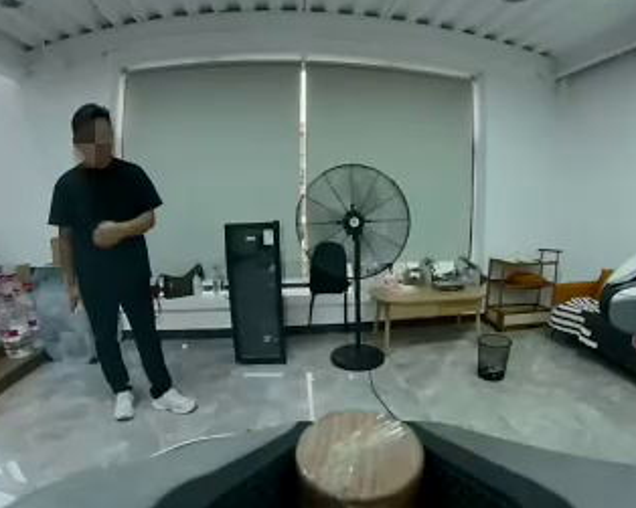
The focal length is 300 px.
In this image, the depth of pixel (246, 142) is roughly two hundred sixty-nine centimetres.
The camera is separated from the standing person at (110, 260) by one hundred thirty-eight centimetres.
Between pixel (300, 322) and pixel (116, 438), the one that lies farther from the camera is pixel (300, 322).
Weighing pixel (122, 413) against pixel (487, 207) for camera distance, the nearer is pixel (122, 413).
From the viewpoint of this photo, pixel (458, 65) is two hundred fifty-two centimetres away.
